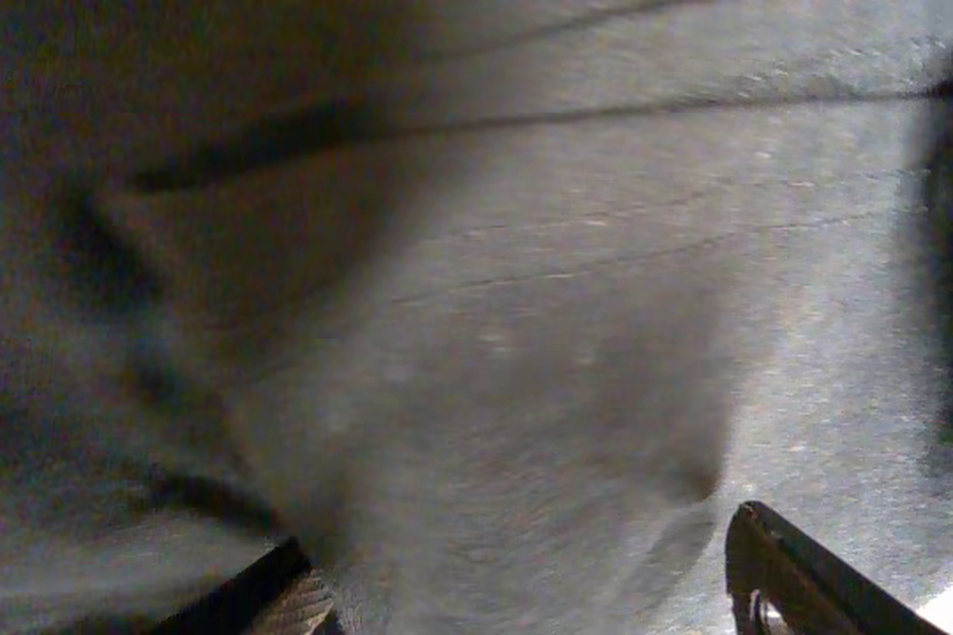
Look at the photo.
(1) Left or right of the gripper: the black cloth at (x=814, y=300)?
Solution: right
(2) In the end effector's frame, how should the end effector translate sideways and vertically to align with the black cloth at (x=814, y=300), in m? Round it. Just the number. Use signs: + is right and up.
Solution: (0.05, 0.03)
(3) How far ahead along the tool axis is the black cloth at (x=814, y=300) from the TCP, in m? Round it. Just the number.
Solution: 0.03
